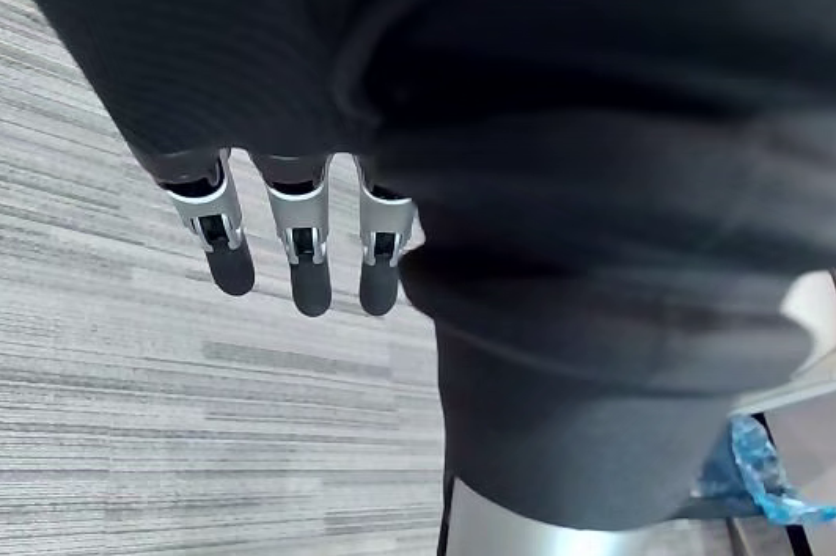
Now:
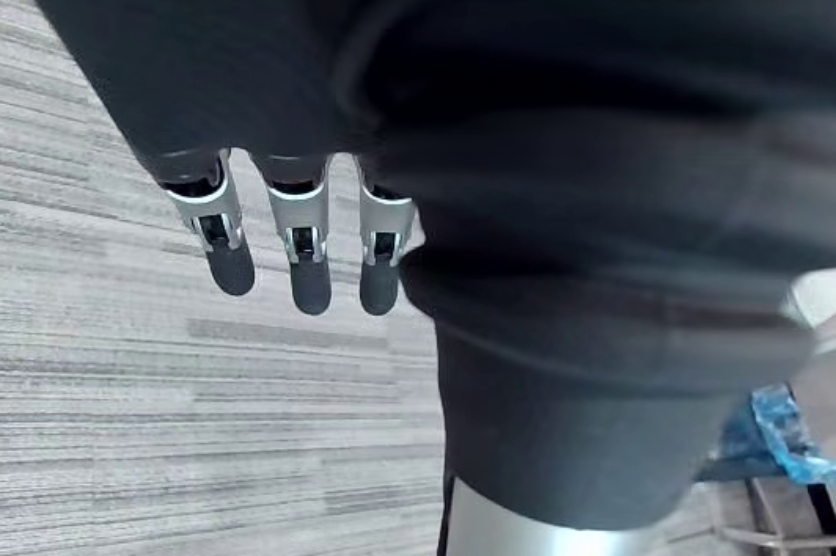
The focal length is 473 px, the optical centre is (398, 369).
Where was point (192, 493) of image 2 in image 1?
[200, 508]
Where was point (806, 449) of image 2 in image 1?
[784, 491]
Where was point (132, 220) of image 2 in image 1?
[158, 246]
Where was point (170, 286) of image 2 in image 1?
[189, 309]
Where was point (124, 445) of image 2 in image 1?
[139, 458]
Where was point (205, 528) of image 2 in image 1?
[209, 542]
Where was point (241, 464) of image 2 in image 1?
[247, 481]
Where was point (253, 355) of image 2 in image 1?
[263, 377]
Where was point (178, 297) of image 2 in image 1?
[196, 320]
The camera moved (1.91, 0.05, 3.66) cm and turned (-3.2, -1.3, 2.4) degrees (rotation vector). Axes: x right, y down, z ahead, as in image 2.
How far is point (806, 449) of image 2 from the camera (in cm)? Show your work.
Same point in image 1: (784, 491)
Lens distortion: small
Without the rotation = (784, 491) rotated by (3.2, 1.3, -2.4) degrees = (802, 449)
Parallax in x = 802 - 806 = -4 px, too small to triangulate
Estimated depth ~ 102.5 cm
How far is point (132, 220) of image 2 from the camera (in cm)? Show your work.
Same point in image 1: (158, 246)
Lens distortion: small
Without the rotation = (158, 246) rotated by (3.2, 1.3, -2.4) degrees = (162, 229)
Parallax in x = 162 - 132 = 30 px
Pixels from centre = 162 - 398 = -236 px
Depth = (focal length * move right - pixels from centre * move ahead) / parallax = (473 * 1.91 - (-236) * 3.66) / 30 = (903.43 - (-863.76)) / 30 = 1767.19 / 30 = 58.9 cm
